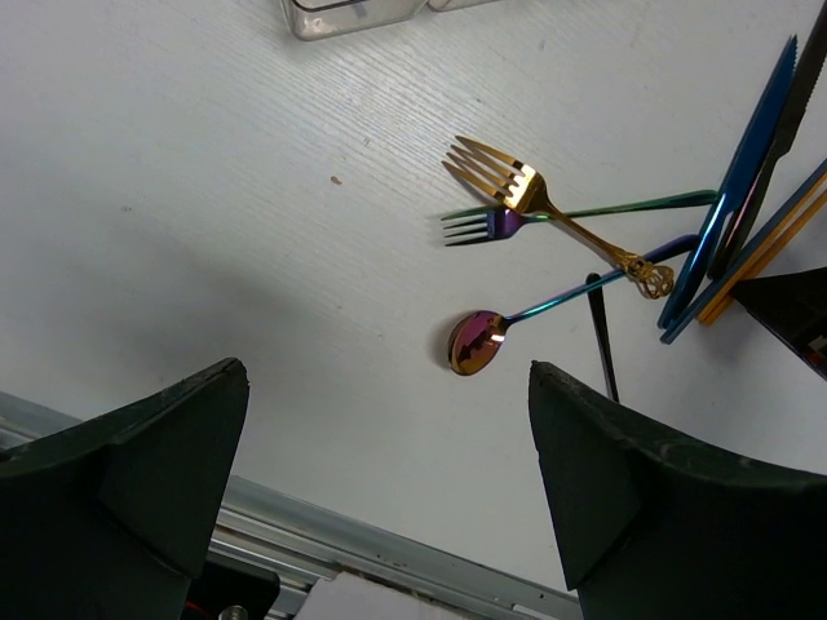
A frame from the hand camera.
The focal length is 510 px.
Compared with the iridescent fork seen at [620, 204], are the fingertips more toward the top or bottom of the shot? bottom
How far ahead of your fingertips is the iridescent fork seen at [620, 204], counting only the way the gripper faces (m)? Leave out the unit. 0.201
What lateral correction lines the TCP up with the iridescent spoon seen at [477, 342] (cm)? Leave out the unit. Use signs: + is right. +5.3
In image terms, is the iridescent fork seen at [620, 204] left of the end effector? no
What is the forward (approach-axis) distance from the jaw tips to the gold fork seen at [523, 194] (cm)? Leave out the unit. 18.3
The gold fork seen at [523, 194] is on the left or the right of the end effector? right
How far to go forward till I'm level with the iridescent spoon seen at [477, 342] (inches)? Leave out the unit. 4.6
